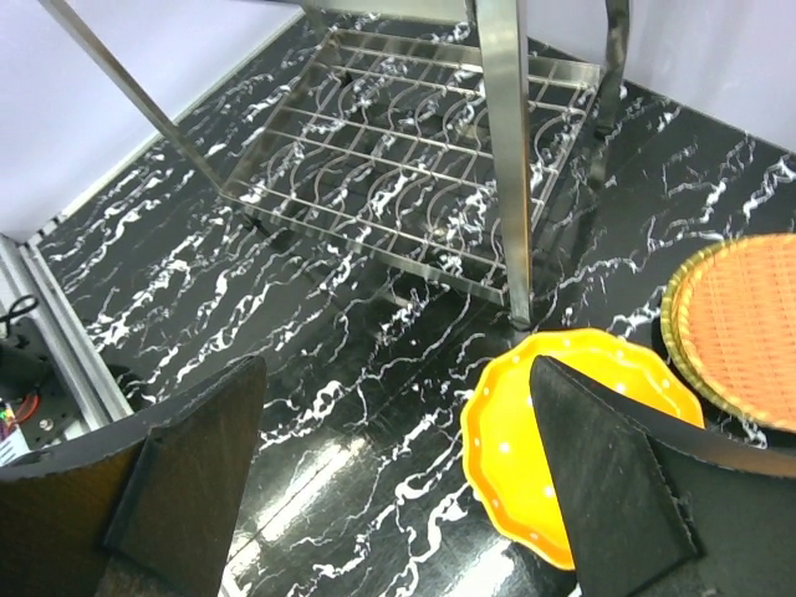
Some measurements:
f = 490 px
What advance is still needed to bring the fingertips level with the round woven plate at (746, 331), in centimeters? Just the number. 16.9
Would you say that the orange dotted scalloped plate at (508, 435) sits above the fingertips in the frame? No.
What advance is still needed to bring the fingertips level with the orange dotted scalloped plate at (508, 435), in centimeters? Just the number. 10.9
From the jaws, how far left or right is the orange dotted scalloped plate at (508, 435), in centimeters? 9.7 right
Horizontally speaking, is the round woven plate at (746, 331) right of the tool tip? Yes.
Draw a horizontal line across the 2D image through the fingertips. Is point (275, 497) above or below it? Below.
